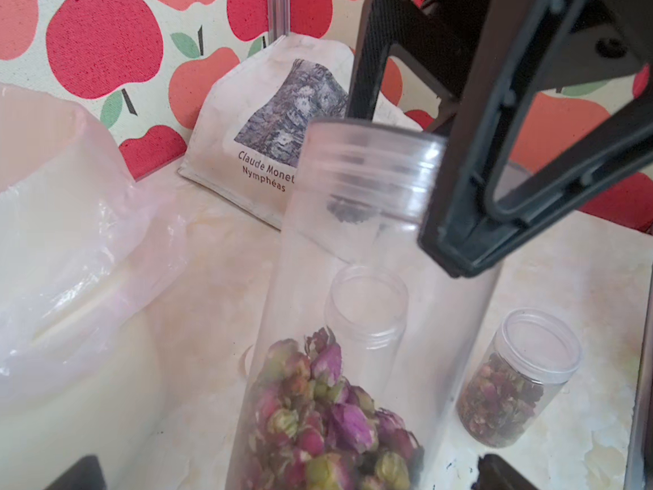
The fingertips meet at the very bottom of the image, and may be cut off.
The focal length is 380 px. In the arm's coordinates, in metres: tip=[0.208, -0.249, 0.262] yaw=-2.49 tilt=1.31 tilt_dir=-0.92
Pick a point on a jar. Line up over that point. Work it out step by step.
Jar: pixel (531, 359)
Spot straight below the gripper: below the picture
Offset right in the picture ≈ 0.170 m
Offset up in the picture ≈ 0.118 m
Picture right, in the arm's axes = (cos(yaw), sin(yaw)) = (cos(-2.49), sin(-2.49)) = (-0.795, -0.606)
Picture up, in the arm's axes = (-sin(yaw), cos(yaw)) = (0.606, -0.795)
Move = offset right · picture right + offset up · picture up = 0.170 · (-0.795, -0.606) + 0.118 · (0.606, -0.795) = (-0.064, -0.197) m
Goal = tip + move = (0.208, -0.249) + (-0.064, -0.197) = (0.144, -0.446) m
Length of the move = √((-0.064)² + (-0.197)²) = 0.207 m
Lined up before moving (within 0.02 m)? 0.207 ≥ 0.02, so no
